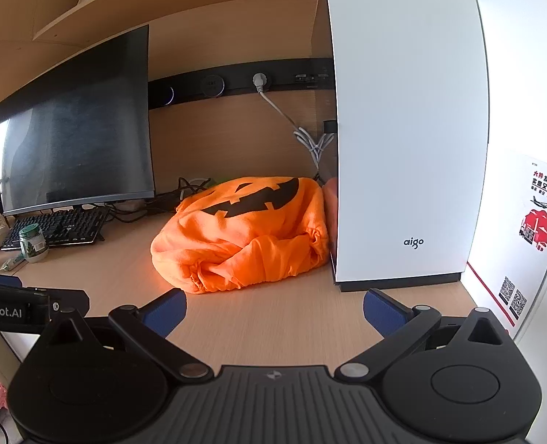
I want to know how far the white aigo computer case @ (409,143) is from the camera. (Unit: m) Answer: 0.268 meters
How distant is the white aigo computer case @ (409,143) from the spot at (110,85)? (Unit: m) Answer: 0.552 meters
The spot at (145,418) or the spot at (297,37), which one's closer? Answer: the spot at (145,418)
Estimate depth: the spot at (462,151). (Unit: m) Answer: 0.266 meters
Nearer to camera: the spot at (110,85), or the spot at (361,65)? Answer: the spot at (361,65)
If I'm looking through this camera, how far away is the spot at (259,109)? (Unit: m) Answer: 0.605 meters
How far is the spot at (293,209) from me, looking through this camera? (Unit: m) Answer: 0.442 meters
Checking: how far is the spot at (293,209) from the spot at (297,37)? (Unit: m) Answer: 0.420 meters
